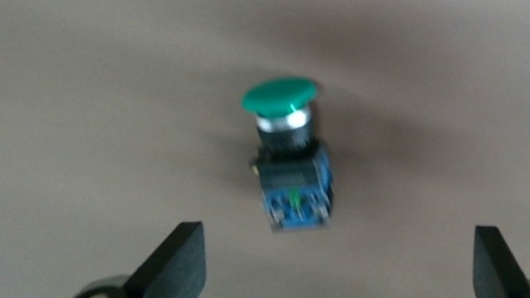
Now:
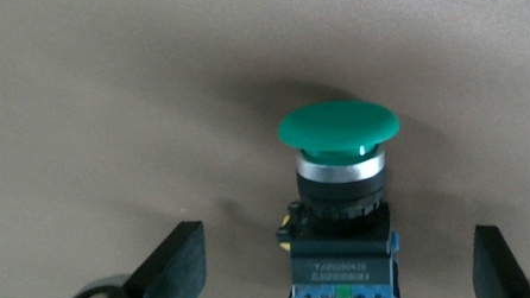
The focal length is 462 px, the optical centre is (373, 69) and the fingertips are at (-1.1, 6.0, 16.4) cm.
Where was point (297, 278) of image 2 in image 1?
[264, 186]
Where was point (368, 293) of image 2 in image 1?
[308, 192]
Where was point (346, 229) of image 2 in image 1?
[290, 156]
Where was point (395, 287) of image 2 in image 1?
[327, 186]
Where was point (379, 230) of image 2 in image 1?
[310, 155]
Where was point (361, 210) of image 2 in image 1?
[298, 146]
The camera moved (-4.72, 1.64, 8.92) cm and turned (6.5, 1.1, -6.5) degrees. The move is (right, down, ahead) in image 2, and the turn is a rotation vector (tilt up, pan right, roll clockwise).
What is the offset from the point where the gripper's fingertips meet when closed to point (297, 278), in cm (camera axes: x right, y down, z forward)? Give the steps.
Match in image 1: (264, 186)
Lens distortion: small
Without the rotation = (264, 186) rotated by (-6.5, -1.1, 6.5) degrees = (235, 230)
Disparity in x = 235 - 297 = -62 px
Pixels from centre = 235 - 373 = -138 px
Depth = (focal length * move right - pixels from centre * move ahead) / disparity = (462 * (-4.72) - (-138) * 8.92) / (-62) = (-2180.64 - (-1230.96)) / (-62) = -949.68 / (-62) = 15.3 cm
Right of the camera = (x - centre x) * depth / focal length = (297 - 373) * 15.3 / 462 = -2.5 cm
Down from the camera = (y - centre y) * depth / focal length = (278 - 69) * 15.3 / 462 = 6.9 cm
Offset = (right, down, depth) - fingertips = (-2.5, 6.9, 15.3) - (-1.1, 6.0, 16.4) = (-1.4, 0.9, -1.1) cm
Is that point where the fingertips would close? yes
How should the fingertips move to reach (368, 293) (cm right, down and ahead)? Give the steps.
Match in image 1: (308, 192)
Lens distortion: small
Without the rotation = (308, 192) rotated by (-6.5, -1.1, 6.5) degrees = (279, 241)
Disparity in x = 279 - 368 = -89 px
Pixels from centre = 279 - 373 = -94 px
Depth = (focal length * move right - pixels from centre * move ahead) / disparity = (462 * (-4.72) - (-94) * 8.92) / (-89) = (-2180.64 - (-838.48)) / (-89) = -1342.16 / (-89) = 15.1 cm
Right of the camera = (x - centre x) * depth / focal length = (368 - 373) * 15.1 / 462 = -0.2 cm
Down from the camera = (y - centre y) * depth / focal length = (293 - 69) * 15.1 / 462 = 7.3 cm
Offset = (right, down, depth) - fingertips = (-0.2, 7.3, 15.1) - (-1.1, 6.0, 16.4) = (0.9, 1.3, -1.3) cm
Is that point where the fingertips would close? maybe
